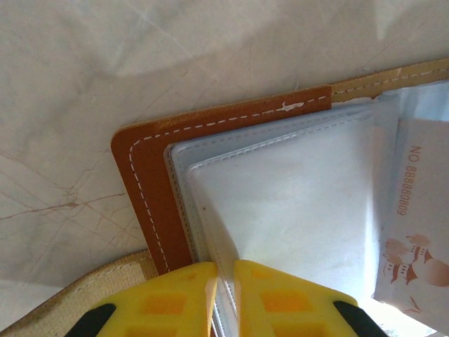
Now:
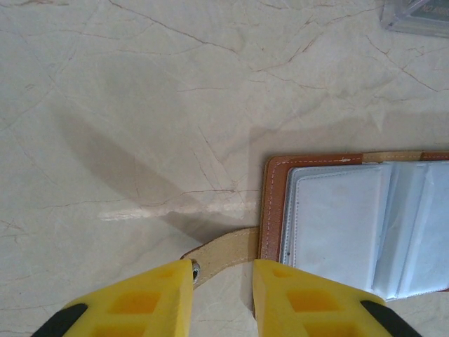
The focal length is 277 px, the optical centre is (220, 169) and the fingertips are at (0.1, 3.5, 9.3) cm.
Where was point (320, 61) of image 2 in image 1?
out of view
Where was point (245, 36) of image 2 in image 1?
out of view
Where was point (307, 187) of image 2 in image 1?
[212, 179]
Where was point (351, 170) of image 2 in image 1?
[305, 129]
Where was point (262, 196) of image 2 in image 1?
[132, 204]
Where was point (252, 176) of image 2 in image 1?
[103, 172]
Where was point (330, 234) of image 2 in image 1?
[286, 241]
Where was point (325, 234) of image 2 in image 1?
[275, 244]
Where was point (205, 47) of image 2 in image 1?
out of view
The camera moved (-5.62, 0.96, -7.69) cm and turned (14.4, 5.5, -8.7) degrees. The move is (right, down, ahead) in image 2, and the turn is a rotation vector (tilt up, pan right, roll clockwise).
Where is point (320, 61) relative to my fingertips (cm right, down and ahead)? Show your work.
Same point in image 1: out of view, so can't triangulate
Depth ≈ 13.7 cm
Right of the camera = (x - centre x) * depth / focal length = (320 - 220) * 13.7 / 277 = 4.9 cm
Down from the camera = (y - centre y) * depth / focal length = (61 - 169) * 13.7 / 277 = -5.3 cm
Offset = (right, down, depth) - fingertips = (4.9, -5.3, 13.7) - (0.1, 3.5, 9.3) = (4.8, -8.8, 4.4) cm
Between the fingers? no
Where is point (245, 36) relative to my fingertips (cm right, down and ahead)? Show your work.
Same point in image 1: out of view, so can't triangulate
Depth ≈ 12.4 cm
Right of the camera = (x - centre x) * depth / focal length = (245 - 220) * 12.4 / 277 = 1.1 cm
Down from the camera = (y - centre y) * depth / focal length = (36 - 169) * 12.4 / 277 = -6.0 cm
Offset = (right, down, depth) - fingertips = (1.1, -6.0, 12.4) - (0.1, 3.5, 9.3) = (1.0, -9.5, 3.1) cm
Between the fingers? no
